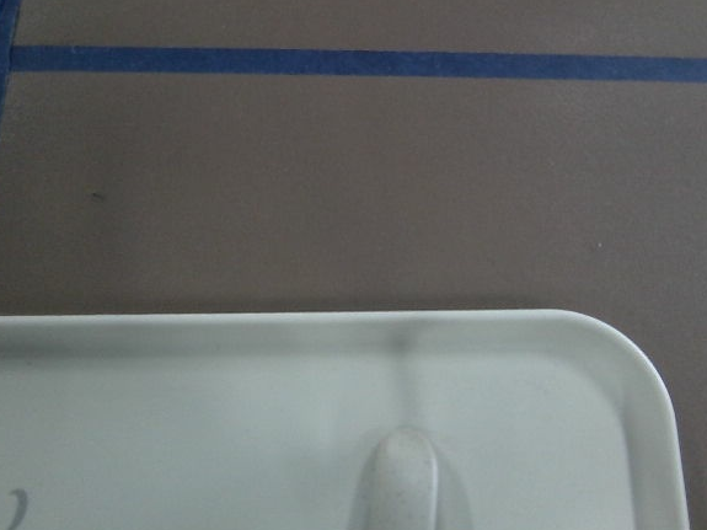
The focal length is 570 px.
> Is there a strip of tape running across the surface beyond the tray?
Yes, there is.
> Tell me the distance from the viewpoint to the spot at (576, 67). Round it.
20 cm
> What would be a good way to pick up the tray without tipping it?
Hold it by the rim on opposite sides and lift it evenly.
> I'd like the distance from the camera to the spot at pixel (400, 483). Round it.
16 cm
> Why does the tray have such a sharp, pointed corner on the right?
It isn't pointed; that corner is rounded.
> Estimate, in the real 3D scene, the distance from the spot at pixel (400, 483) to the spot at (576, 67). Round it.
15 cm
